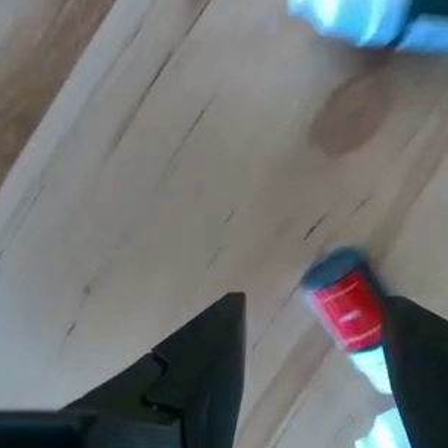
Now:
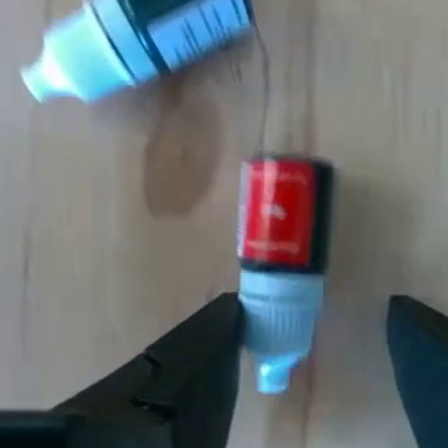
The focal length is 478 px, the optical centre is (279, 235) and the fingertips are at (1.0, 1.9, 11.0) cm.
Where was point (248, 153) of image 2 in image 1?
[396, 141]
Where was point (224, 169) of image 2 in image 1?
[374, 141]
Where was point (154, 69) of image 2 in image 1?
[387, 42]
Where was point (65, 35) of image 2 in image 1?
out of view
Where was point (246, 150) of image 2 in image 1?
[396, 137]
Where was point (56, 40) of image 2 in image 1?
out of view
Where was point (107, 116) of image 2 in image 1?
[320, 49]
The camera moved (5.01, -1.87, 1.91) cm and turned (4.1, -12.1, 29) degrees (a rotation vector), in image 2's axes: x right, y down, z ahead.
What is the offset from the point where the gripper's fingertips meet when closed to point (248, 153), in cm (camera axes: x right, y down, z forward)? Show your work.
Same point in image 1: (396, 141)
Lens distortion: small
Without the rotation = (396, 141) rotated by (-4.1, 12.1, -29) degrees = (446, 97)
Disparity in x = 446 - 248 = 198 px
Pixels from centre = 446 - 279 = 167 px
Depth = (focal length · move right - pixels from centre · move ahead) / disparity = (478 · 5.01 - 167 · 1.91) / 198 = (2394.78 - 318.97) / 198 = 2075.81 / 198 = 10.5 cm
Right of the camera = (x - centre x) · depth / focal length = (248 - 279) · 10.5 / 478 = -0.7 cm
Down from the camera = (y - centre y) · depth / focal length = (153 - 235) · 10.5 / 478 = -1.8 cm
Offset = (right, down, depth) - fingertips = (-0.7, -1.8, 10.5) - (1.0, 1.9, 11.0) = (-1.7, -3.7, -0.5) cm
Between the fingers? no
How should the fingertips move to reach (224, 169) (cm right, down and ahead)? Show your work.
Same point in image 1: (374, 141)
Lens distortion: small
Without the rotation = (374, 141) rotated by (-4.1, 12.1, -29) degrees = (425, 110)
Disparity in x = 425 - 224 = 201 px
Pixels from centre = 425 - 279 = 146 px
Depth = (focal length · move right - pixels from centre · move ahead) / disparity = (478 · 5.01 - 146 · 1.91) / 201 = (2394.78 - 278.86) / 201 = 2115.92 / 201 = 10.5 cm
Right of the camera = (x - centre x) · depth / focal length = (224 - 279) · 10.5 / 478 = -1.2 cm
Down from the camera = (y - centre y) · depth / focal length = (169 - 235) · 10.5 / 478 = -1.4 cm
Offset = (right, down, depth) - fingertips = (-1.2, -1.4, 10.5) - (1.0, 1.9, 11.0) = (-2.2, -3.3, -0.5) cm
Between the fingers? no
